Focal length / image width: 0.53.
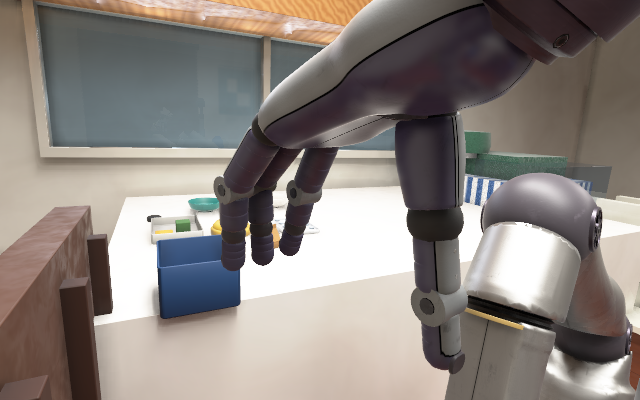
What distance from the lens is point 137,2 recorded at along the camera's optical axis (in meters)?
1.48

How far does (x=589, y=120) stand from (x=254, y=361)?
396.2cm

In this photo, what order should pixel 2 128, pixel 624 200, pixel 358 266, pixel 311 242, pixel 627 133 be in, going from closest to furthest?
1. pixel 358 266
2. pixel 311 242
3. pixel 2 128
4. pixel 624 200
5. pixel 627 133

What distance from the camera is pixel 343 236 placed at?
1.27 metres

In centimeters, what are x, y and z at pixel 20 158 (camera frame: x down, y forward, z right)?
(-19.7, 164.8, -142.1)

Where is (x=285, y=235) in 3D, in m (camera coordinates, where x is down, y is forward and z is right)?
(0.025, 0.242, -0.024)

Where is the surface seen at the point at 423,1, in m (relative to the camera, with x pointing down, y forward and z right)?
(-0.052, 0.091, 0.027)

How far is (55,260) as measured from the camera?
1.489ft

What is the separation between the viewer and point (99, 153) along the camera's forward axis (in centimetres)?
172.0

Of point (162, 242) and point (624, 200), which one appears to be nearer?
point (162, 242)

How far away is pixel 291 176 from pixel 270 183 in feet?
6.72

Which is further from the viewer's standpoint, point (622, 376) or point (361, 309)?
point (361, 309)

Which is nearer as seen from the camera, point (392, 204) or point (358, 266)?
point (358, 266)

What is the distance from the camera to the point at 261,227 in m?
0.23

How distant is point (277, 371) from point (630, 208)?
1.87 meters

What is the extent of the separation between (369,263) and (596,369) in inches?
22.53

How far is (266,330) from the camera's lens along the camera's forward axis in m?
0.82

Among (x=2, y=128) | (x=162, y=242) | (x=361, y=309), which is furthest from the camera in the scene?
(x=2, y=128)

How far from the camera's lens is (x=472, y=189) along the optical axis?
1953 millimetres

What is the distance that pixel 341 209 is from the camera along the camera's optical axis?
5.580ft

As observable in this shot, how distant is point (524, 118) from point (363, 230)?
8.316 feet

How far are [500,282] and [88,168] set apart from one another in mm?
2010

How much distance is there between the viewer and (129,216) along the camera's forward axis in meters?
1.42
